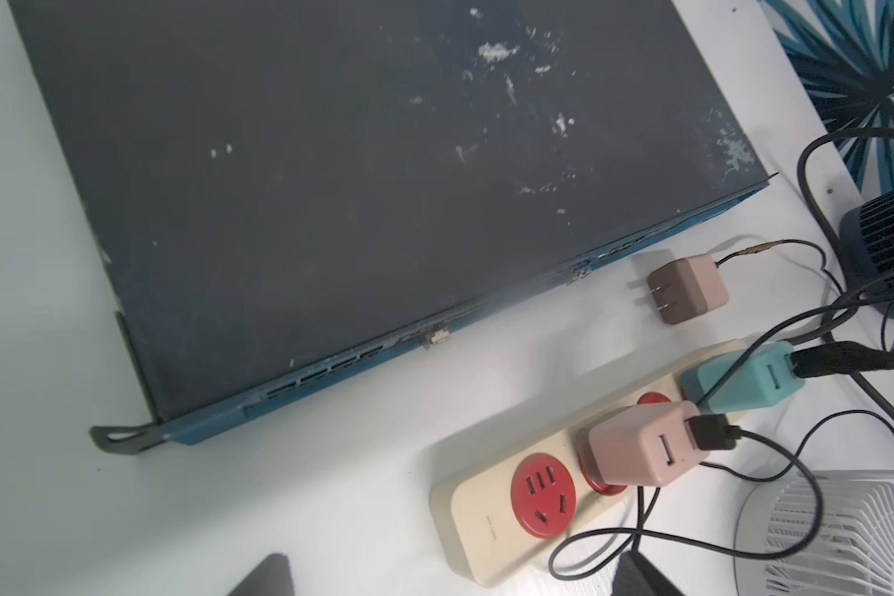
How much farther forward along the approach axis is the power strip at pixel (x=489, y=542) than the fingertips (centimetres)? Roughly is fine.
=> 6 cm from the fingertips.
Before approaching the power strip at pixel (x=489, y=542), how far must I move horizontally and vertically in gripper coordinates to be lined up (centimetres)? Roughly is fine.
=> The gripper should go 2 cm right and 7 cm down.
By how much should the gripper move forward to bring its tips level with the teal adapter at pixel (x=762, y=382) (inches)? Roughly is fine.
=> 5 in.
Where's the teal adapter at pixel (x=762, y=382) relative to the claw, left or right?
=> Right for the teal adapter at pixel (x=762, y=382).
